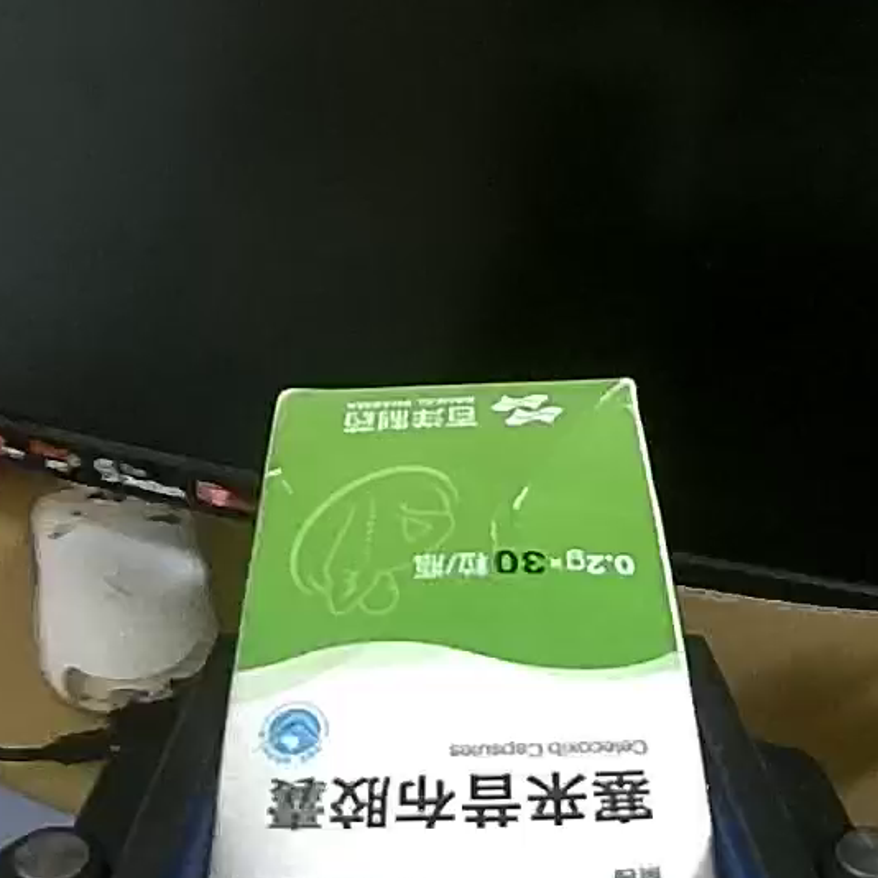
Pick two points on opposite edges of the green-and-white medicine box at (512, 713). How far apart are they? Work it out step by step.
Physical span ≈ 4.5 cm
Endpoints: (227, 723), (690, 707)
Span in the image = √((690 − 227)² + (723 − 707)²) = 463 px
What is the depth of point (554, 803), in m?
0.086
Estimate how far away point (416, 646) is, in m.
0.099
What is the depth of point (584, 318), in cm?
20.9
